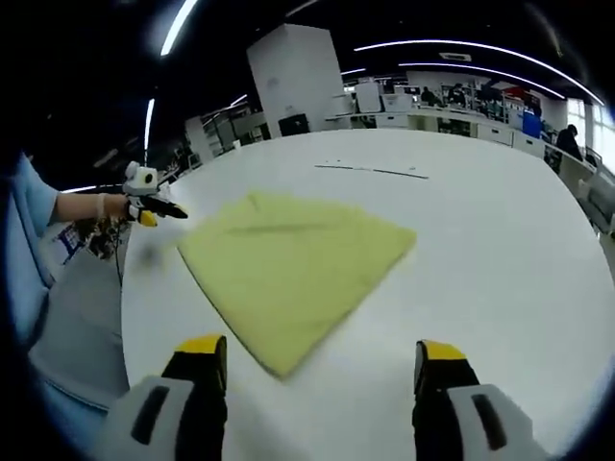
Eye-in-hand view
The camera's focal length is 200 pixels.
Prompt: how far the garment seen at (287, 264) from the spot at pixel (173, 278)
Response: 0.197 metres

Prompt: how far the spot at pixel (361, 142) from the spot at pixel (350, 228)
Response: 0.548 metres

Prompt: how far the spot at pixel (305, 327) from the spot at pixel (470, 252)
Response: 0.188 metres

Prompt: how far the spot at pixel (245, 105) from the spot at pixel (258, 230)
Response: 5.771 metres

Prompt: distance from camera to the garment seen at (287, 264)?
Response: 0.225 metres

Prompt: Figure out the depth difference between the spot at pixel (245, 105) and the closer spot at pixel (305, 327)
Response: 4.113 metres

Prompt: I want to know how far the spot at pixel (350, 228) is from the camera.
Response: 0.251 metres

